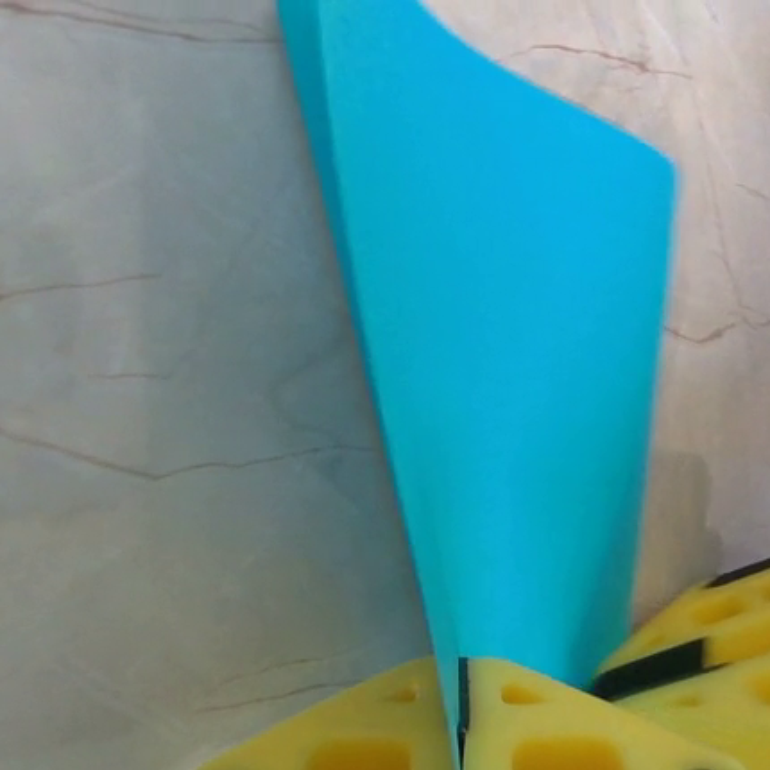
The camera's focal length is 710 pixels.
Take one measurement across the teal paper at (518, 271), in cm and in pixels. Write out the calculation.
True span: about 10.7 cm
Opposite edges: (464, 45), (610, 649)
Span in pixels = sqrt((610 - 464)^2 + (649 - 45)^2) = 621 px
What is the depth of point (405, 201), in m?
0.099
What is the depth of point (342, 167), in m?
0.093
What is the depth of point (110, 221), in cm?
7.8
